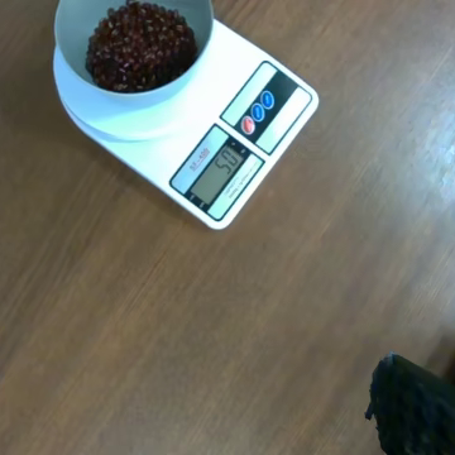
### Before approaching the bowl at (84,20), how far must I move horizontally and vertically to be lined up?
Left: 86 millimeters / up: 78 millimeters

